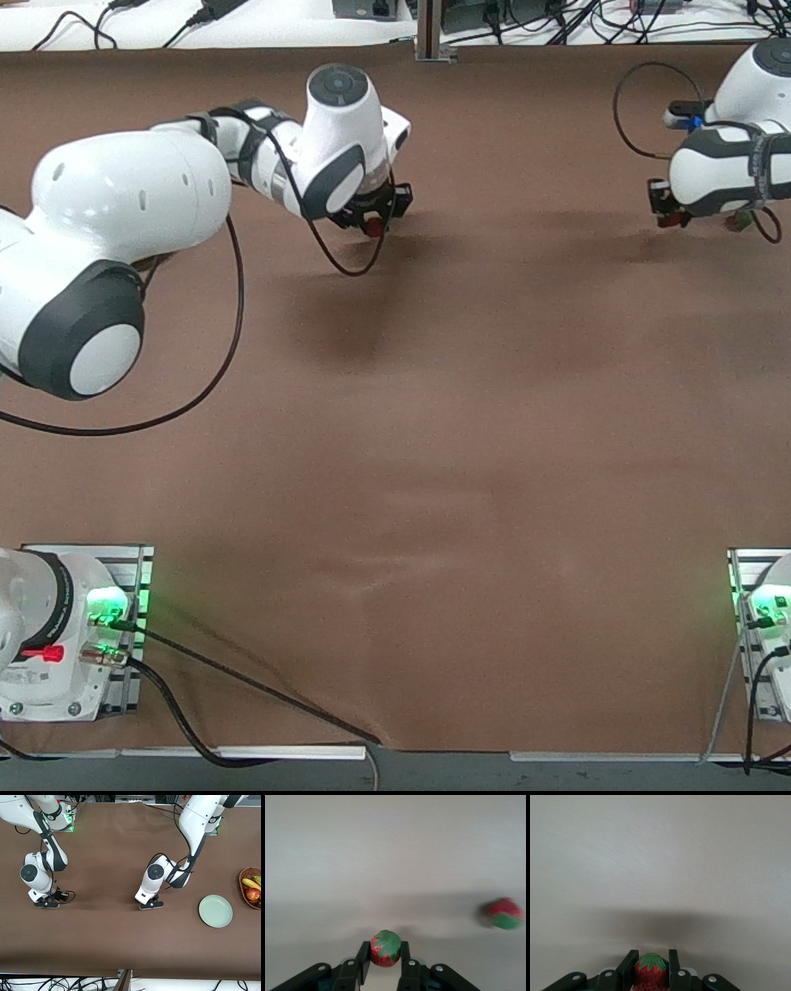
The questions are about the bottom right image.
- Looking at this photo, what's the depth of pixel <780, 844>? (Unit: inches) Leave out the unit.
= 7
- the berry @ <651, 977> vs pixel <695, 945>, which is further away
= pixel <695, 945>
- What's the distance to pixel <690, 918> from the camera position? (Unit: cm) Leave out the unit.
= 18
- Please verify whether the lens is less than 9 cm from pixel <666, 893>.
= no
